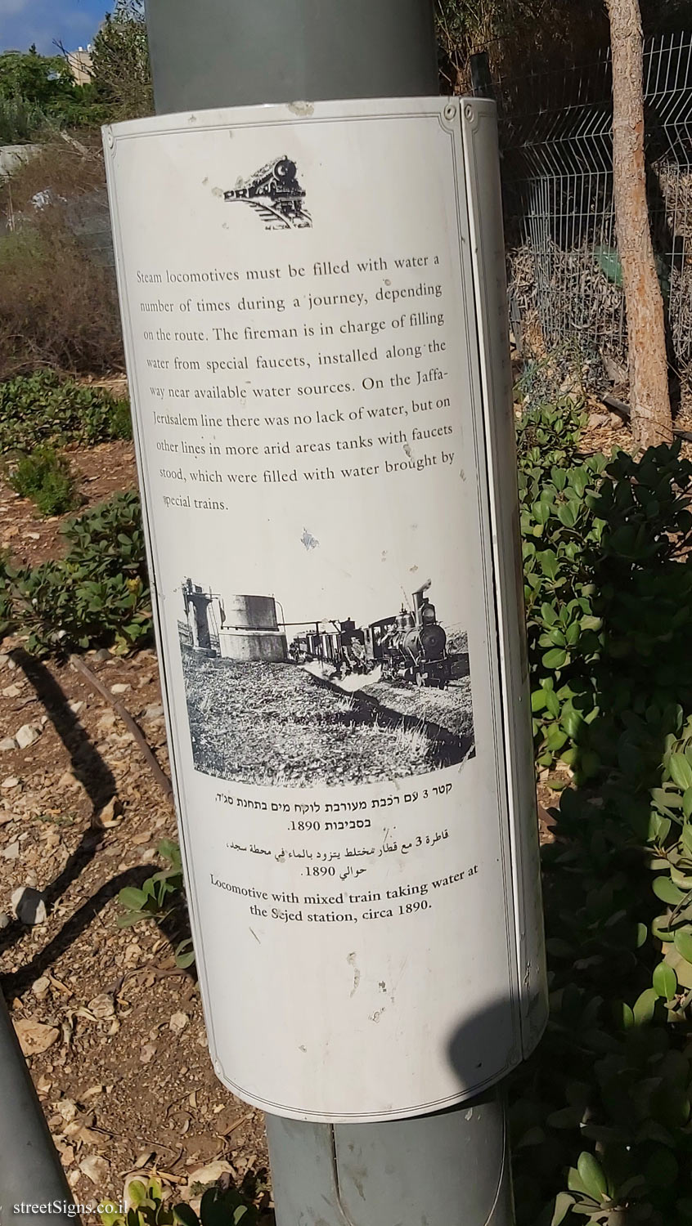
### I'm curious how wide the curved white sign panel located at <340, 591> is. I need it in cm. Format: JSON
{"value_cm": 20}

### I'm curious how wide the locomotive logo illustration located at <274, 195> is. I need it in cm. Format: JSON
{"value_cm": 4}

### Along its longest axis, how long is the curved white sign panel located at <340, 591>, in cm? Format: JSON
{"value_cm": 57}

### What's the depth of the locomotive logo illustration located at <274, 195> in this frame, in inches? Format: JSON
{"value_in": 35}

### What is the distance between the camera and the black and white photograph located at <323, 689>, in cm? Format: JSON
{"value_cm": 96}

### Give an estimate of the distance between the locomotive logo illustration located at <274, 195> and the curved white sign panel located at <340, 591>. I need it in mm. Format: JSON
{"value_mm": 217}

